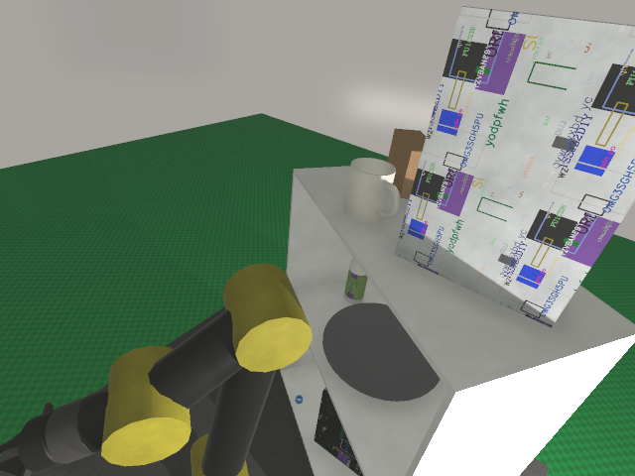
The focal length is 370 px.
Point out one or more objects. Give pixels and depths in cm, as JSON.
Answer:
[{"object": "box", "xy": [525, 158], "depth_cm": 36.7}, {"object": "bottle", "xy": [355, 284], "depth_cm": 84.0}, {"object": "plate", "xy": [376, 354], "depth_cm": 75.2}]

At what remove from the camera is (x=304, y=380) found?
41.24 inches

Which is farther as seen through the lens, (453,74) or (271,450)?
(271,450)

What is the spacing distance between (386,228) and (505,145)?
0.749ft

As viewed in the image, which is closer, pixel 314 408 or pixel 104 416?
pixel 104 416

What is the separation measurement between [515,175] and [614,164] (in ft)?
0.262

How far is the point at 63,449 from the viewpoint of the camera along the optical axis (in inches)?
17.84

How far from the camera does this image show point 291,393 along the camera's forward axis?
1010 mm

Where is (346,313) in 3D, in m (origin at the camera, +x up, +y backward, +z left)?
(-0.171, -0.823, -0.066)

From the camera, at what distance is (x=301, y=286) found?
2.957ft

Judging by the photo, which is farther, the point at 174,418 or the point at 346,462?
the point at 346,462

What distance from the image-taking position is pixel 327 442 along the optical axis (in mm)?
872

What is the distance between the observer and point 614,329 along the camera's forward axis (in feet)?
1.410

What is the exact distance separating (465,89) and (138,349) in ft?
1.705

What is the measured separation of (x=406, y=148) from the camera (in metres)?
0.640

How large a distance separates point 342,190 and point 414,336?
0.339 m

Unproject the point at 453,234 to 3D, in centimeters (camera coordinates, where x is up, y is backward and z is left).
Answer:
(0.4, -44.6, -16.7)

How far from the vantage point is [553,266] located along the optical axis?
0.393 m
